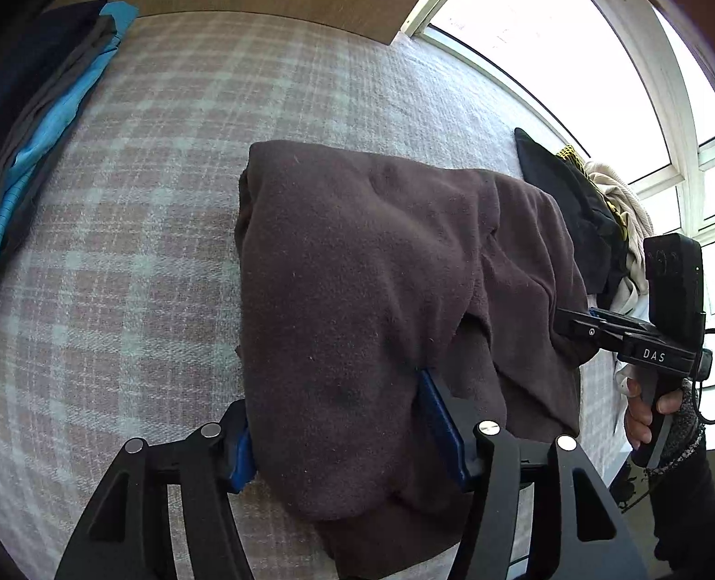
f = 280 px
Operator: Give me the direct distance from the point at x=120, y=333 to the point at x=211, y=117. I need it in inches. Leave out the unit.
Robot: 5.4
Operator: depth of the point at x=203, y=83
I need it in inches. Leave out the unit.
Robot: 5.4
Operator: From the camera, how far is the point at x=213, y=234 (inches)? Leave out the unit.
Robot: 4.8
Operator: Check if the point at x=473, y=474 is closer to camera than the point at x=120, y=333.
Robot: yes
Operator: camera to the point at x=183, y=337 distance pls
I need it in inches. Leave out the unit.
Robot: 4.2
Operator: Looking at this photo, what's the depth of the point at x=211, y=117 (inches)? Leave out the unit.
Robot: 5.3
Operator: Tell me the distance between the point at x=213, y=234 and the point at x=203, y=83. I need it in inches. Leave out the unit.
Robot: 5.0
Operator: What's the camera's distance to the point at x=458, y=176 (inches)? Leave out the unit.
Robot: 5.4
